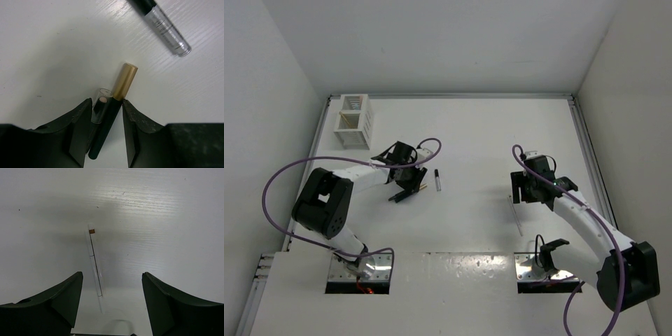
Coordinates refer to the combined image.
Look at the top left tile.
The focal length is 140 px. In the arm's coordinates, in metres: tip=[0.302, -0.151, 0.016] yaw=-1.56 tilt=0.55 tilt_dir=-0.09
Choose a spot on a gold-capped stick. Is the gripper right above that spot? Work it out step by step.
Gold-capped stick: pixel (112, 115)
Spot straight below the gripper: (107, 101)
Offset right in the picture ≈ 0.007 m
Offset up in the picture ≈ -0.016 m
Picture right, in the arm's axes = (cos(yaw), sin(yaw)) = (cos(-1.56), sin(-1.56)) = (0.011, -1.000)
Picture up, in the arm's axes = (-sin(yaw), cos(yaw)) = (1.000, 0.011)
Move = offset right × picture right + offset up × picture up = 0.007 × (0.011, -1.000) + (-0.016) × (1.000, 0.011) = (-0.016, -0.007) m
Goal = tip + move = (0.302, -0.151) + (-0.016, -0.007) = (0.286, -0.158) m
Length of the move = √((-0.016)² + (-0.007)²) = 0.017 m
Lined up (within 0.02 m)? 0.017 < 0.02, so yes
